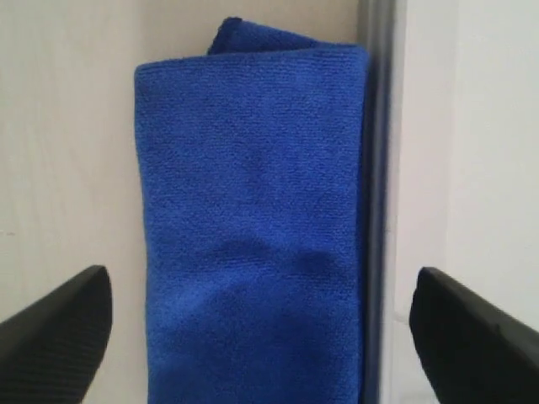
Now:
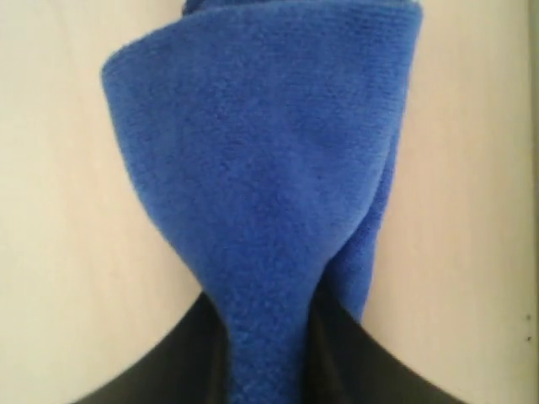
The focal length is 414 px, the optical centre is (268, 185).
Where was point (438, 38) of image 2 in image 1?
hidden
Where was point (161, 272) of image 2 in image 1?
[63, 234]
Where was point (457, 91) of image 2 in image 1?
hidden
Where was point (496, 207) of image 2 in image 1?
hidden
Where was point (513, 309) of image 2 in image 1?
hidden
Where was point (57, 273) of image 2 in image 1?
out of view
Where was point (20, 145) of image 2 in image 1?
out of view
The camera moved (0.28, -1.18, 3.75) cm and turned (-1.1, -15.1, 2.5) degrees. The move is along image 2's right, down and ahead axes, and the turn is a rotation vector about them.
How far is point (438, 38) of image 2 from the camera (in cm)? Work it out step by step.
In image 1: hidden, so can't triangulate
Depth ≈ 12.8 cm
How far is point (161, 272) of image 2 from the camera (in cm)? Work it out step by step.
In image 1: (63, 234)
Lens distortion: small
Without the rotation = (63, 234) rotated by (1.1, 15.1, -2.5) degrees = (188, 228)
Shift in y = 228 − 272 = -44 px
Pixels from centre = 228 − 185 = 43 px
Depth = (focal length × move down − pixels from centre × move ahead) / shift = (414 × (-1.18) − 43 × 3.75) / (-44) = (-488.52 − 161.25) / (-44) = -649.77 / (-44) = 14.8 cm
